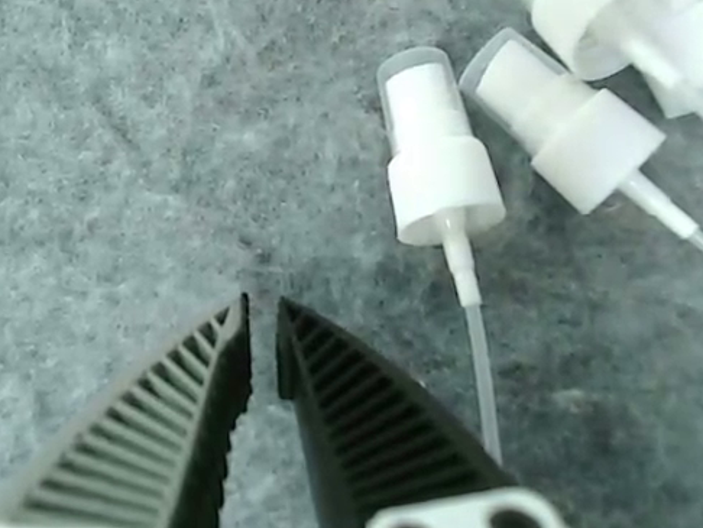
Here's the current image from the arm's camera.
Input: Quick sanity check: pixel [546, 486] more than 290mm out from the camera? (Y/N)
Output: N
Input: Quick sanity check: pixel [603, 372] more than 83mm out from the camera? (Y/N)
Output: Y
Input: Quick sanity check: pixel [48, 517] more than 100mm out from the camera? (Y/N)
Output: N
